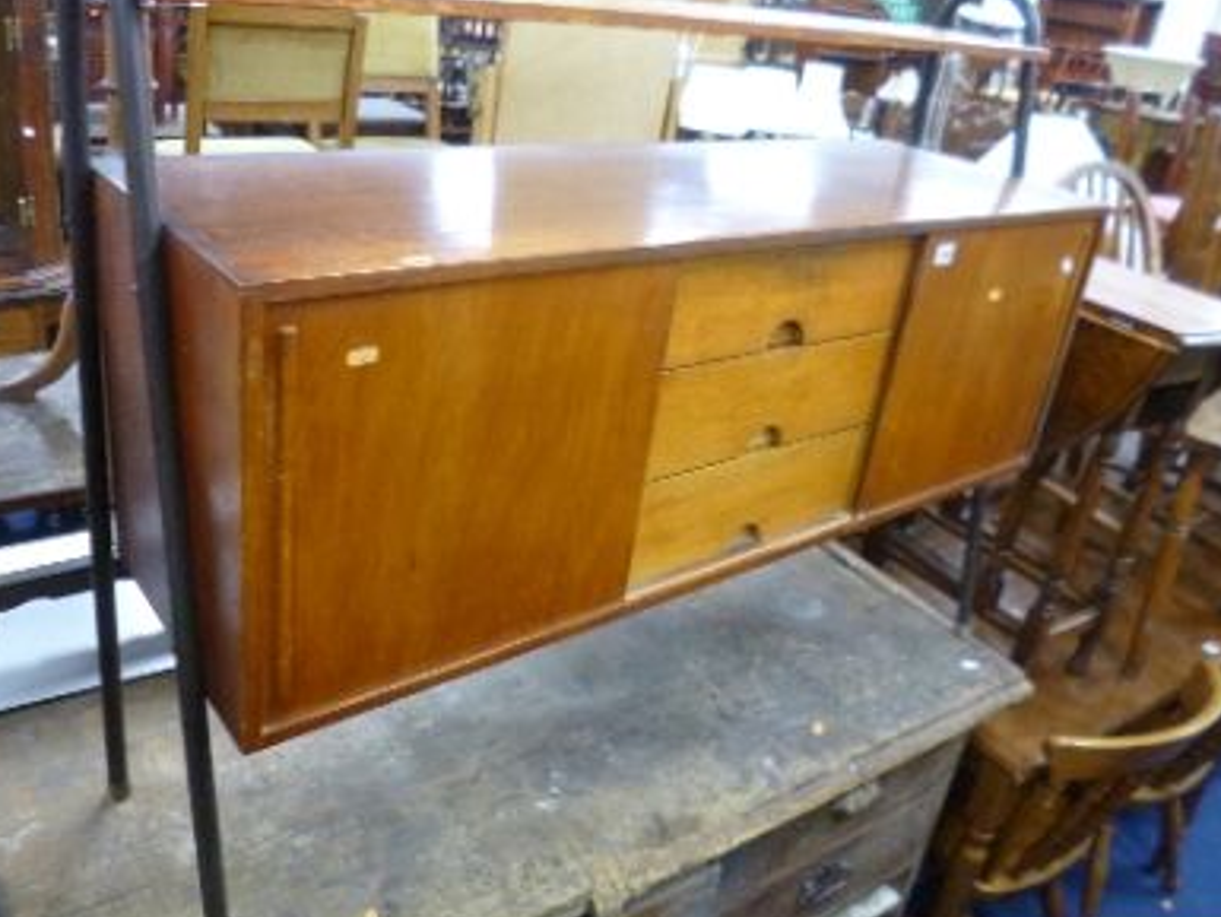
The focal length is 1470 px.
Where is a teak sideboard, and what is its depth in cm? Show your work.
Location: (562, 382)
Edges: (125, 477), (1086, 268)
Size in pixels = √((1086 - 125)² + (477 - 268)²) = 983 px
True size ≈ 116.1 cm
Distance from the camera = focal length × true size / size in pixels = 1470 × 116.1 / 983 = 173.6 cm
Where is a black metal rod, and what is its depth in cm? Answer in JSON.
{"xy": [150, 299], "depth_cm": 149.3}
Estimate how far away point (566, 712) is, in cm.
227.9
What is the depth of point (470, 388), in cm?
159.7
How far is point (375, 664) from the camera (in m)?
1.70
